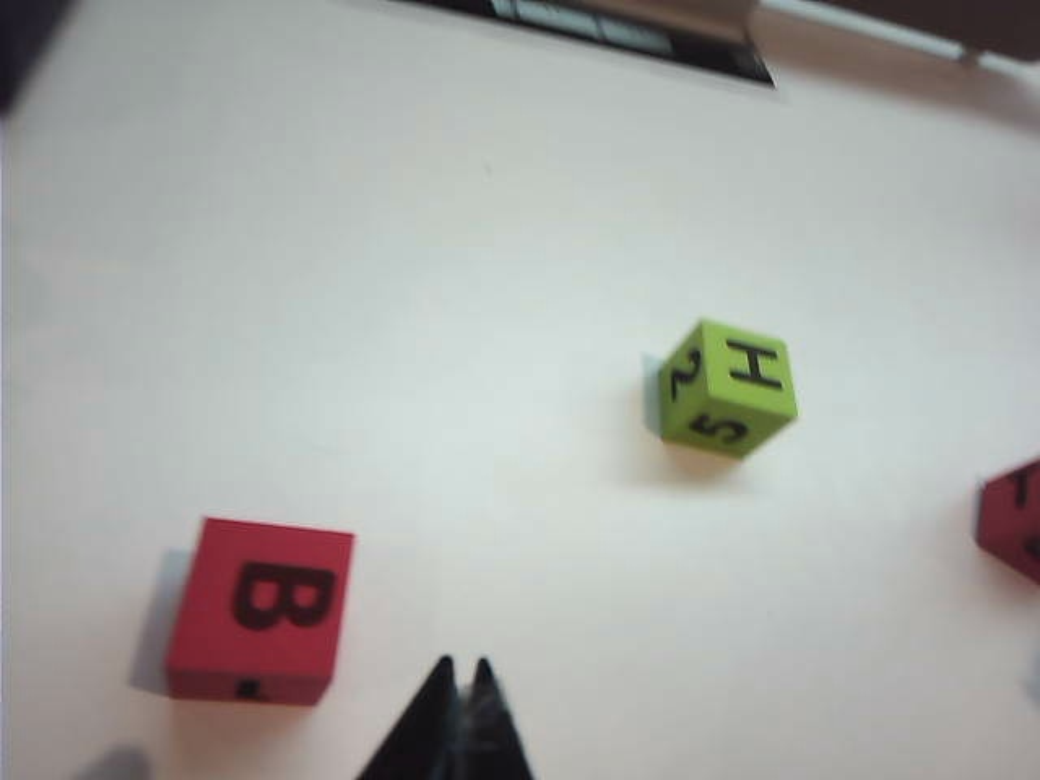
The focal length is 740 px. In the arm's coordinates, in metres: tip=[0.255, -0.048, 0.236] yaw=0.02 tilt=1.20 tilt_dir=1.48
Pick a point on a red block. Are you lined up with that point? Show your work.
Red block: pixel (265, 593)
Spot straight below the gripper: below the image
Error right in the image ≈ -0.039 m
Error up in the image ≈ 0.069 m
Image right, in the arm's axes = (cos(yaw), sin(yaw)) = (cos(0.02), sin(0.02)) = (1.000, 0.020)
Image up, in the arm's axes = (-sin(yaw), cos(yaw)) = (-0.020, 1.000)
Move = error right × image right + error up × image up = -0.039 × (1.000, 0.020) + 0.069 × (-0.020, 1.000) = (-0.040, 0.068) m
New position = tip + move = (0.255, -0.048) + (-0.040, 0.068) = (0.215, 0.020) m
Length of the move = √((-0.040)² + 0.068²) = 0.079 m
Lined up (within 0.02 m)? 0.079 ≥ 0.02, so no
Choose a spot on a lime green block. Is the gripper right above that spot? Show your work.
Lime green block: pixel (727, 389)
Spot straight below the gripper: below the image
Error right in the image ≈ 0.150 m
Error up in the image ≈ 0.203 m
Image right, in the arm's axes = (cos(yaw), sin(yaw)) = (cos(0.02), sin(0.02)) = (1.000, 0.020)
Image up, in the arm's axes = (-sin(yaw), cos(yaw)) = (-0.020, 1.000)
Move = error right × image right + error up × image up = 0.150 × (1.000, 0.020) + 0.203 × (-0.020, 1.000) = (0.146, 0.206) m
New position = tip + move = (0.255, -0.048) + (0.146, 0.206) = (0.401, 0.158) m
Length of the move = √(0.146² + 0.206²) = 0.252 m
Lined up (within 0.02 m)? 0.252 ≥ 0.02, so no
